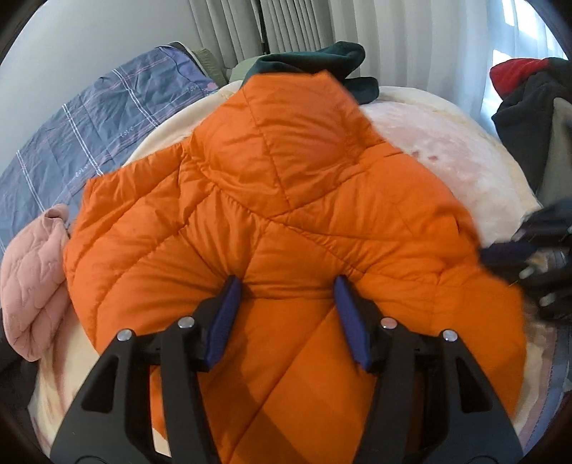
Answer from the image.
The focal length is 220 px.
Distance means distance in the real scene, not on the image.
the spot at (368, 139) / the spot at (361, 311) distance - 11.6 cm
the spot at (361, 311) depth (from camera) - 8.4 cm
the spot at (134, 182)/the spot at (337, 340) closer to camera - The spot at (337, 340)
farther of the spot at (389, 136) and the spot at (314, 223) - The spot at (389, 136)
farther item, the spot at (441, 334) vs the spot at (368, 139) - The spot at (368, 139)
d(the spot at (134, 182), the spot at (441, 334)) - 20.9 cm
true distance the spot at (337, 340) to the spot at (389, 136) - 20.6 cm
